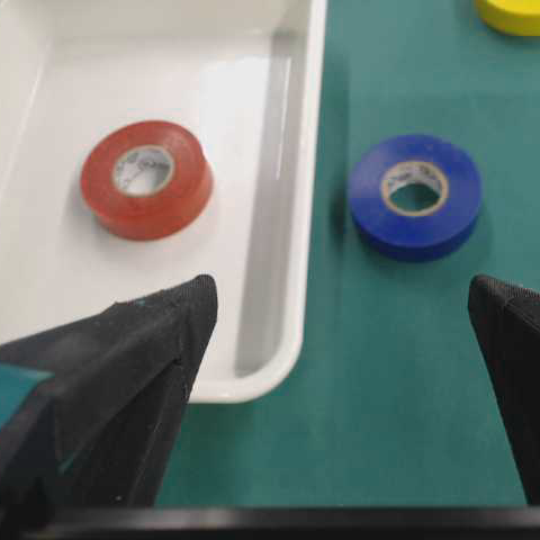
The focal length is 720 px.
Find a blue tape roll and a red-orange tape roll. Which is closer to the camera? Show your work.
Blue tape roll: at (426, 235), depth ≈ 38.7 cm
Red-orange tape roll: at (146, 179), depth ≈ 43.5 cm
Compare the depths: 38.7 < 43.5
Closer to the camera: blue tape roll
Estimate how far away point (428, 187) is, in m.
0.42
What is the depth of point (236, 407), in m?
0.37
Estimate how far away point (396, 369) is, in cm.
37.1
